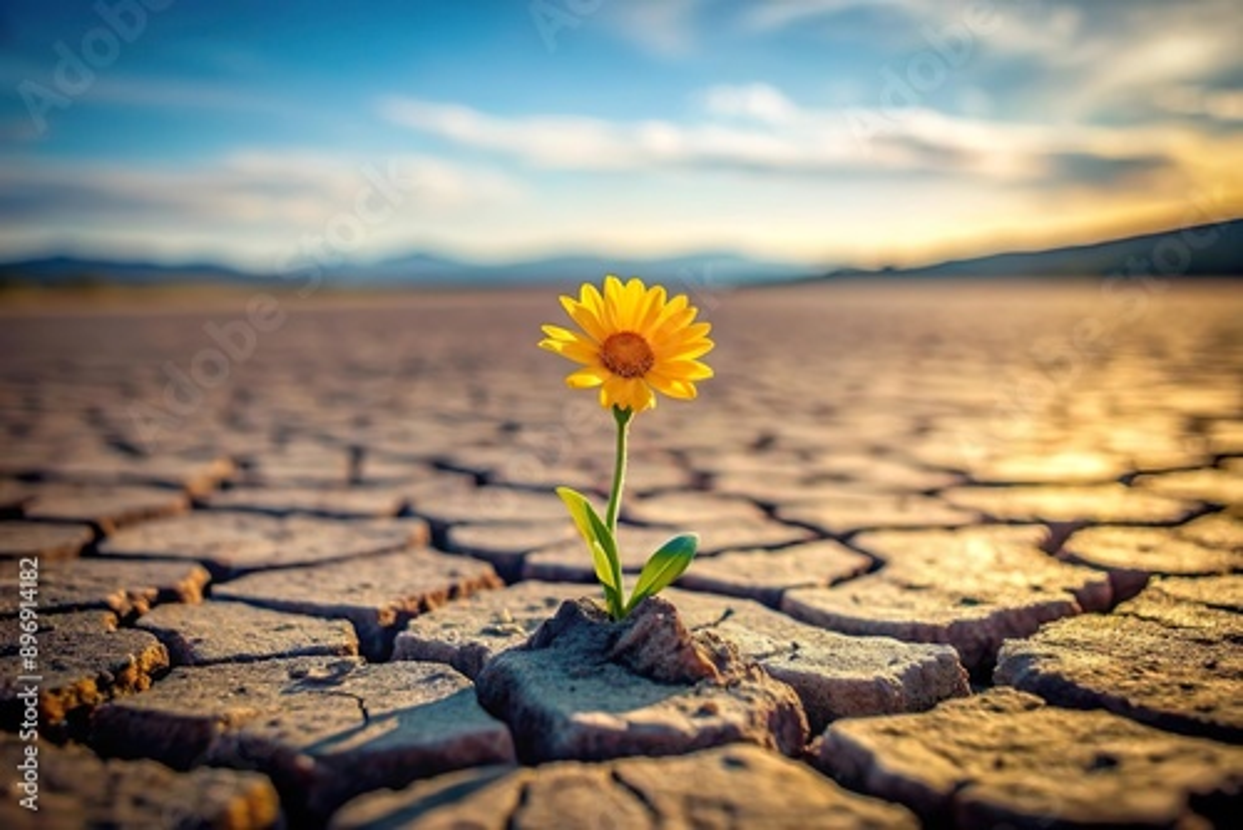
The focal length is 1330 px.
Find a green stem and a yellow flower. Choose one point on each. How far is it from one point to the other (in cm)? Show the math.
Green stem: pixel (620, 468), depth ≈ 43.4 cm
Yellow flower: pixel (632, 344), depth ≈ 41.9 cm
Offset in the image plane ≈ 4.0 cm
Depth offset = 43.4 − 41.9 = 1.5 cm
Straight-line distance = √(offset in the image plane² + depth offset²) = √(4.0² + 1.5²) = 4.3 cm
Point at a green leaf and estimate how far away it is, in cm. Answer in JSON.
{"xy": [597, 545], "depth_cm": 43.7}
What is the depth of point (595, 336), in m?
0.422
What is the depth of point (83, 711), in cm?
42.3
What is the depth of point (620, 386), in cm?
41.6
